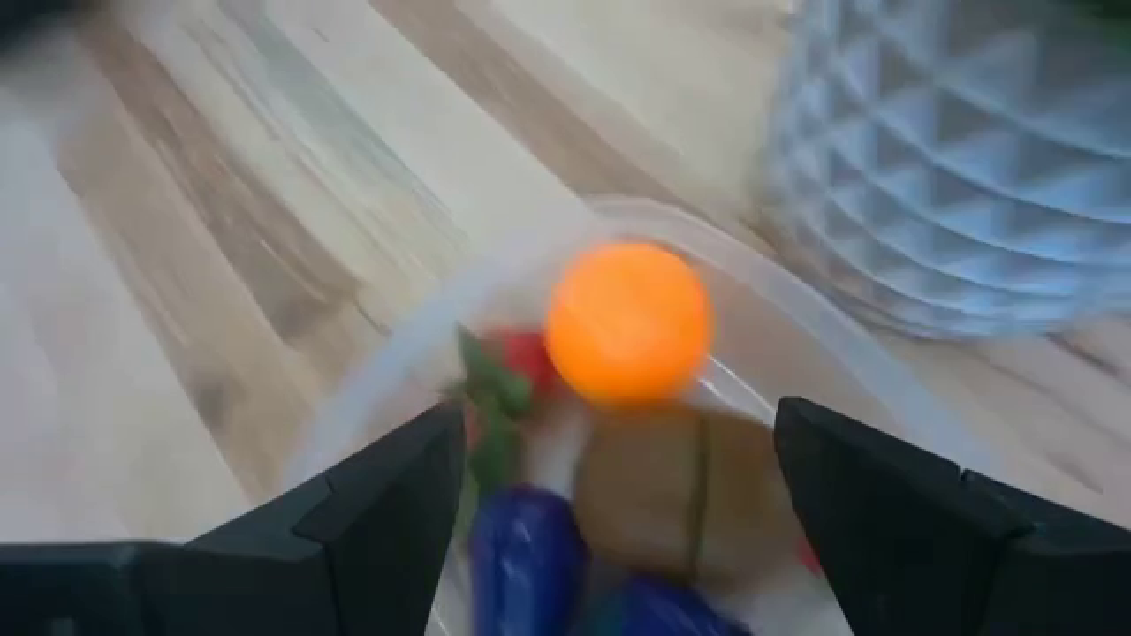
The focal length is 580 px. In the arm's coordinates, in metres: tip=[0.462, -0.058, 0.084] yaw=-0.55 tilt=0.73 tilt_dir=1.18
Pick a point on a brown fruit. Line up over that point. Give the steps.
Brown fruit: pixel (681, 500)
Where the gripper would land: (631, 454)
Offset right in the picture ≈ 0.012 m
Offset up in the picture ≈ -0.012 m
Picture right, in the arm's axes = (cos(yaw), sin(yaw)) = (cos(-0.55), sin(-0.55)) = (0.853, -0.523)
Picture up, in the arm's axes = (-sin(yaw), cos(yaw)) = (0.523, 0.853)
Move = offset right × picture right + offset up × picture up = 0.012 × (0.853, -0.523) + (-0.012) × (0.523, 0.853) = (0.004, -0.017) m
Goal = tip + move = (0.462, -0.058) + (0.004, -0.017) = (0.466, -0.075) m
Distance to move = √(0.004² + (-0.017)²) = 0.017 m
Lined up before moving (within 0.02 m)? 0.017 < 0.02, so yes
